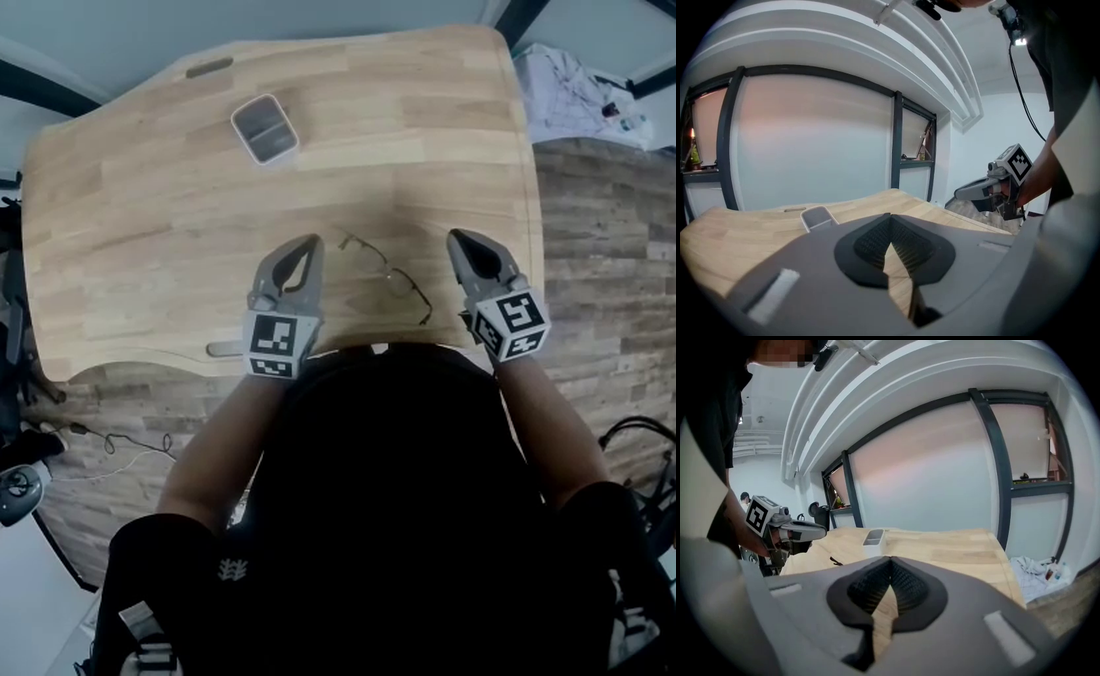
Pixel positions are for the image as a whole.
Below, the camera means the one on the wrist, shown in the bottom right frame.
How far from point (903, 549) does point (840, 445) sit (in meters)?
1.528

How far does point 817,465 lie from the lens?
1531mm

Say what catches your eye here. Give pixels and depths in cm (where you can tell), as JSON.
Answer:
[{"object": "glasses", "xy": [835, 561]}, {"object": "small grey open case", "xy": [874, 536], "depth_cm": 52.2}]

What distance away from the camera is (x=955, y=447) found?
69.7 centimetres

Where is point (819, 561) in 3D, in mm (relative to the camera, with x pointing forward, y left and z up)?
(439, 398, -299)

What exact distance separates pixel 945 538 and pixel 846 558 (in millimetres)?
515

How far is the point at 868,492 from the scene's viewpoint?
1360 mm

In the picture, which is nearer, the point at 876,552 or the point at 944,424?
the point at 876,552

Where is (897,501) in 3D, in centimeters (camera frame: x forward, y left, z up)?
(113.1, -8.2, 6.8)

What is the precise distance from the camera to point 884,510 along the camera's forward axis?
126.8 centimetres

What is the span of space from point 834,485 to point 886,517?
1.409 metres

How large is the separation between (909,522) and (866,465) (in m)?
0.948

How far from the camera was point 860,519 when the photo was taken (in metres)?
1.521

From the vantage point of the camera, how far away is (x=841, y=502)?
76.01 inches

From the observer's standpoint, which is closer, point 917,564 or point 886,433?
point 917,564

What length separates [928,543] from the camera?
454mm

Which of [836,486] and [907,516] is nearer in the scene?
[907,516]

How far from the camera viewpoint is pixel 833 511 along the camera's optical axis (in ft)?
6.349
